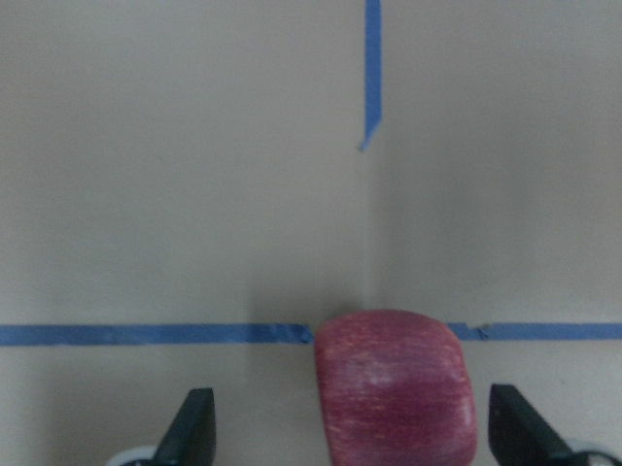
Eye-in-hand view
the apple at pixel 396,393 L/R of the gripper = right
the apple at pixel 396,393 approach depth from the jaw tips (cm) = 2
